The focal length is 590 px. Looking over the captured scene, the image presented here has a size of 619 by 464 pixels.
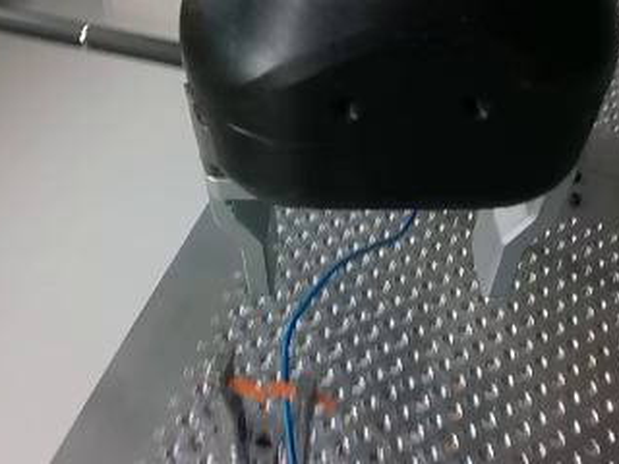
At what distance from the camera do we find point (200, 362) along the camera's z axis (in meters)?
0.37

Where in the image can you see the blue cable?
(304, 298)

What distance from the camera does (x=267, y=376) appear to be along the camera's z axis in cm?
36.3

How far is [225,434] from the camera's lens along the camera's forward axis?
13.26 inches

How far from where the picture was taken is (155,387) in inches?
14.12

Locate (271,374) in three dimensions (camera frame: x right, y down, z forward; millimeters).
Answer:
(-23, 88, 364)

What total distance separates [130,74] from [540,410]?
0.52m

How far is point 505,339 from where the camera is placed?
385 millimetres

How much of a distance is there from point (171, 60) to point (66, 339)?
0.39m

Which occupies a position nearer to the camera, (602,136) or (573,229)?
(573,229)

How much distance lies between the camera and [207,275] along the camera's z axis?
0.42 m

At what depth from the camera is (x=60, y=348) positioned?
0.40 m

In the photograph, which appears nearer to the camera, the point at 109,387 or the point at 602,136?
the point at 109,387

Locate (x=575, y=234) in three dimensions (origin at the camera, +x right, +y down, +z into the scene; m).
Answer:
(0.208, 0.002, 0.454)

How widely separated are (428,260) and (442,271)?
0.01m

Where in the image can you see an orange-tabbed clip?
(279, 389)

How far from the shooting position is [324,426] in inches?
13.49

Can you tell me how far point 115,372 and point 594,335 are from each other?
0.31m

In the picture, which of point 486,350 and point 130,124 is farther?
point 130,124
